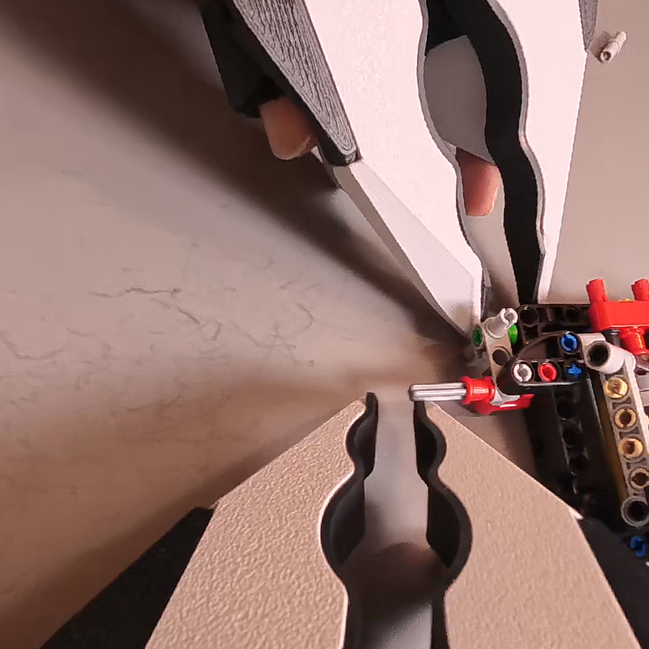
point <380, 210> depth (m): 0.147
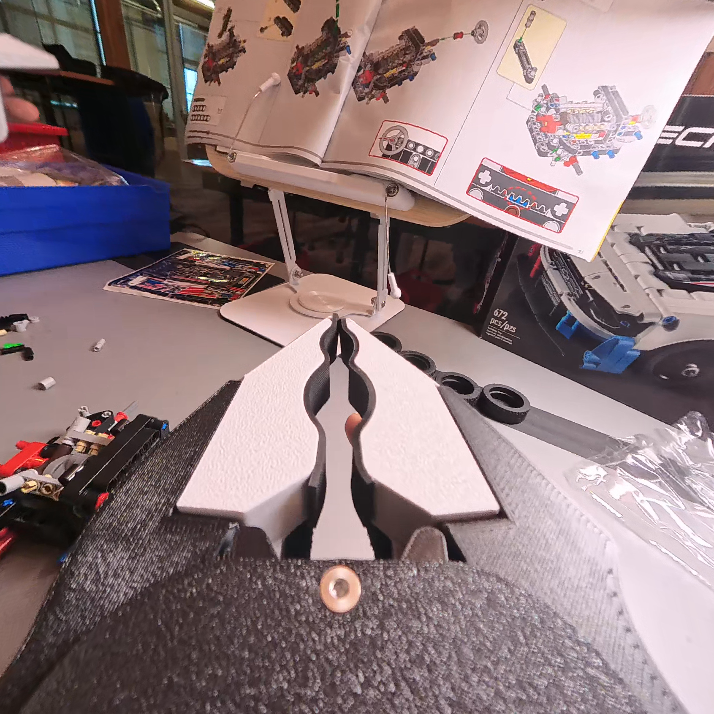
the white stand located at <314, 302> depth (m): 0.443
